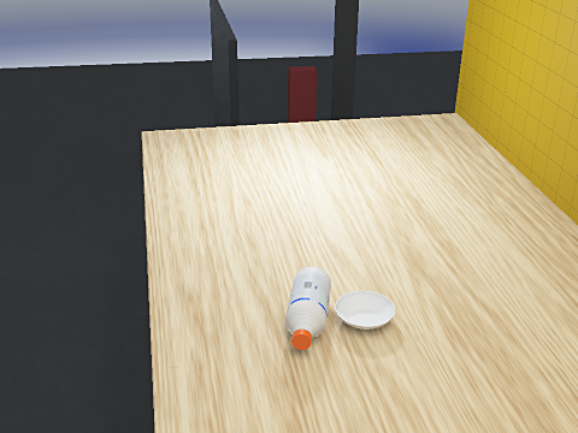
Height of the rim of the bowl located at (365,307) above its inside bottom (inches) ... 0.8 inches
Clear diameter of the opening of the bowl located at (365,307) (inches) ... 3.8 inches
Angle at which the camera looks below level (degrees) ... 29 degrees
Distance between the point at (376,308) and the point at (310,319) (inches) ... 6.0 inches
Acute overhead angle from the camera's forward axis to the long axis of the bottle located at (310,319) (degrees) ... 8 degrees
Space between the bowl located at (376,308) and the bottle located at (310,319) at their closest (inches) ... 0.4 inches
